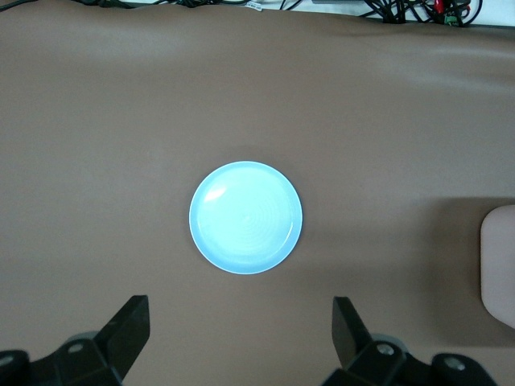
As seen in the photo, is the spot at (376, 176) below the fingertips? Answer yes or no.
No.
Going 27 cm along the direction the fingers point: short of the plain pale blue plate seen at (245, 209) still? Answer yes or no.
Yes.
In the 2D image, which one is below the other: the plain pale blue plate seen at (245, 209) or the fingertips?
The fingertips.
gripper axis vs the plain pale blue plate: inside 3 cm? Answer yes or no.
Yes.
